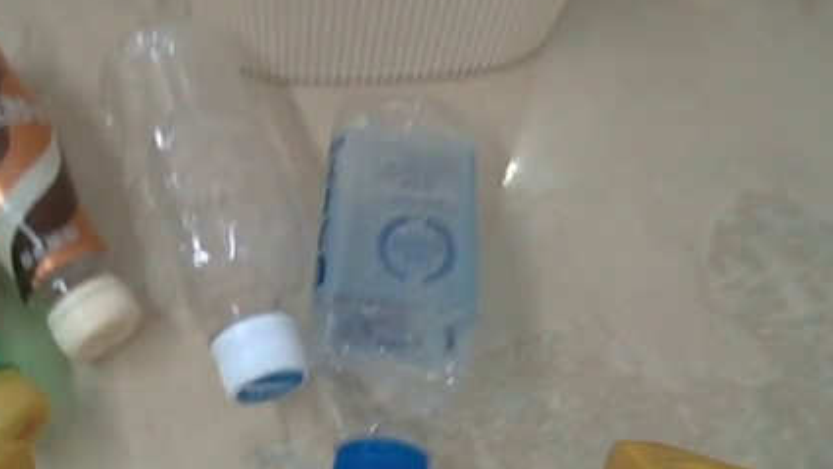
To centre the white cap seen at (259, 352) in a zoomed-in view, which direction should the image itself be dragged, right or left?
right

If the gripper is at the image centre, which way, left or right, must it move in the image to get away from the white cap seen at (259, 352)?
right

